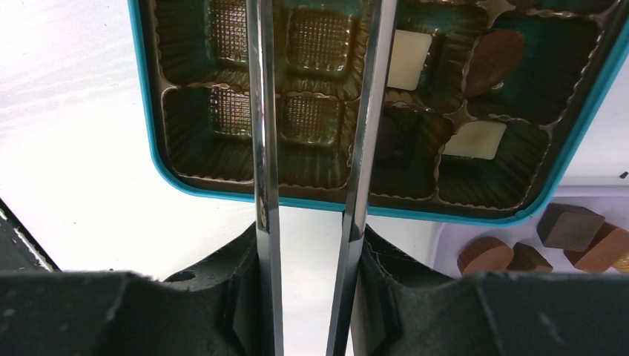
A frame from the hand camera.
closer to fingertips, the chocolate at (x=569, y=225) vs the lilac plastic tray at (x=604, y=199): The chocolate.
